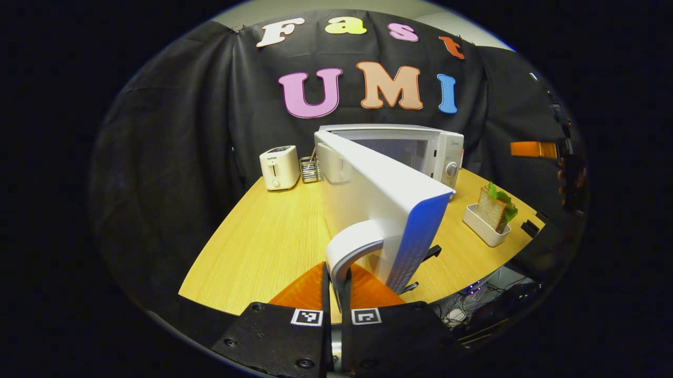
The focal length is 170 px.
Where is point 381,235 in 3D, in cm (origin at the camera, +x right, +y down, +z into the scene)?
(3.1, 3.4, 10.8)

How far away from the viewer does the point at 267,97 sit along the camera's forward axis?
0.648 metres

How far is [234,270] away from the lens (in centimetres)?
26.7

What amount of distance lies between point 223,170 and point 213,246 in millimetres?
505

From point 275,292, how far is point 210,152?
0.716 metres

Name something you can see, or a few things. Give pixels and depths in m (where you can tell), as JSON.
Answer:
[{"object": "white toaster", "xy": [278, 167], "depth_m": 0.565}, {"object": "white door handle", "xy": [351, 246], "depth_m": 0.106}, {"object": "small wire rack", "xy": [309, 169]}, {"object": "microwave door", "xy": [386, 210], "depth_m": 0.098}]

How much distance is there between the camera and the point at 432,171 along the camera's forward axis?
0.425 meters

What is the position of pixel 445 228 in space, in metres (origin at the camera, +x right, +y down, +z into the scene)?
(0.280, 0.107, 0.358)

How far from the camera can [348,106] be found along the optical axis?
694mm

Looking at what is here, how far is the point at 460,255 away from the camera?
268 millimetres

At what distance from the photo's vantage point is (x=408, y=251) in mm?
95

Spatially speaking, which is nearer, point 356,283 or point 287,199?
point 356,283

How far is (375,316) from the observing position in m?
0.061

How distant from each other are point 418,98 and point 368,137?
0.601 m

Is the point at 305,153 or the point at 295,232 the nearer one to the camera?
the point at 295,232

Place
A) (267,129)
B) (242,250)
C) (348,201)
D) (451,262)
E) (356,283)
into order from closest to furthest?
1. (356,283)
2. (348,201)
3. (451,262)
4. (242,250)
5. (267,129)

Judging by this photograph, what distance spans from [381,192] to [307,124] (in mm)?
751

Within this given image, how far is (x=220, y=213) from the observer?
2.152ft
